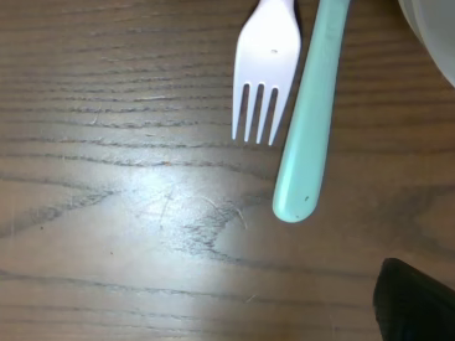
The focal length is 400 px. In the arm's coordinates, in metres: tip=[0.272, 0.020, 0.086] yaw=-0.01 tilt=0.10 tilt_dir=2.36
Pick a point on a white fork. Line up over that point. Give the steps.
White fork: at (270, 41)
Where the gripper would land: (194, 140)
Gap right in the picture ≈ 0.031 m
Gap up in the picture ≈ 0.046 m
Picture right, in the arm's axes = (cos(yaw), sin(yaw)) = (cos(-0.01), sin(-0.01)) = (1.000, -0.010)
Picture up, in the arm's axes = (-sin(yaw), cos(yaw)) = (0.010, 1.000)
Move = gap right * picture right + gap up * picture up = 0.031 * (1.000, -0.010) + 0.046 * (0.010, 1.000) = (0.031, 0.046) m
Target = tip + move = (0.272, 0.020) + (0.031, 0.046) = (0.303, 0.066) m
Distance to move = sqrt(0.031^2 + 0.046^2) = 0.055 m
Lined up before moving (within 0.02 m)? 0.055 >= 0.02, so no
